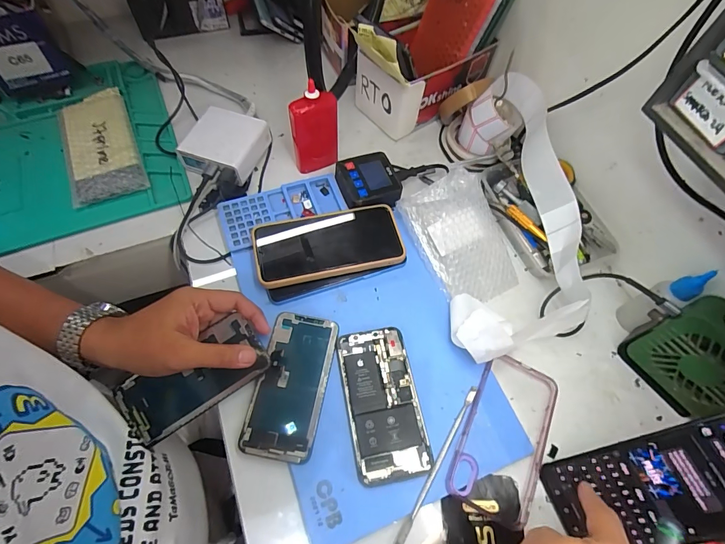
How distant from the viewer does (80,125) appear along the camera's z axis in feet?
1.692

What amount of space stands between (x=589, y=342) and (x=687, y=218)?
0.511ft

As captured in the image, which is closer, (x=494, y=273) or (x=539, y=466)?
(x=539, y=466)

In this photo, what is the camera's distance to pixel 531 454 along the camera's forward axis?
0.367 metres

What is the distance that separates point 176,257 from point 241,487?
0.281m

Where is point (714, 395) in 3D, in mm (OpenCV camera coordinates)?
(334, 117, 359)

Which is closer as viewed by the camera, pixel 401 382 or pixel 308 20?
pixel 401 382

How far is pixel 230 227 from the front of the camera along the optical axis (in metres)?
0.455

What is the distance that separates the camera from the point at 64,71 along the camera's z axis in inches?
21.73

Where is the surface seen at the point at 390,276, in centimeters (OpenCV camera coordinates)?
(3.2, 0.5, 44.3)

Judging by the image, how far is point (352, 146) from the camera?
559mm

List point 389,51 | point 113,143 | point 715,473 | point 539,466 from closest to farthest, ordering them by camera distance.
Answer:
point 715,473
point 539,466
point 389,51
point 113,143

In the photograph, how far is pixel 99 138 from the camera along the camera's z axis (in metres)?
0.502

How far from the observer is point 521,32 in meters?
0.566

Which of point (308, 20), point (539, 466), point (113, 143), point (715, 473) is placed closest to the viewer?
point (715, 473)

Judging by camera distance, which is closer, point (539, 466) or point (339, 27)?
point (539, 466)

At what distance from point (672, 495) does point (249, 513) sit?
13.73 inches

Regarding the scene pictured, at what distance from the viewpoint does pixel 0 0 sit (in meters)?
0.522

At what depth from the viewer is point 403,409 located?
0.371 meters

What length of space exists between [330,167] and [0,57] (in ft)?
1.523

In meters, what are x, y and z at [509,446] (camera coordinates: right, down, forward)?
(0.142, 0.169, 0.366)

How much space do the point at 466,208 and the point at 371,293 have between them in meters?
0.140

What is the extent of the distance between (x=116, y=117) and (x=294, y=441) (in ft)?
1.646
